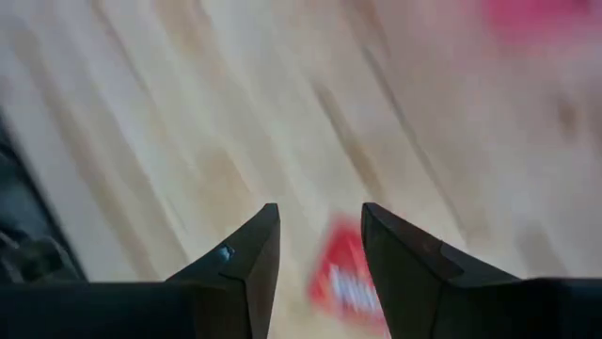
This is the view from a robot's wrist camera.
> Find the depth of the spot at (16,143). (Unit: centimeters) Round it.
36 cm.
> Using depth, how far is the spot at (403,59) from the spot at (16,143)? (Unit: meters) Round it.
I'd say 0.44 m.
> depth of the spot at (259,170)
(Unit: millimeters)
Looks like 255 mm.
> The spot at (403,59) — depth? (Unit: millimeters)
Approximately 209 mm.
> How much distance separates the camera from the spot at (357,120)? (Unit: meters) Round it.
Estimated at 0.22 m.
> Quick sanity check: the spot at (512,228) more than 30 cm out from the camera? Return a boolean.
false
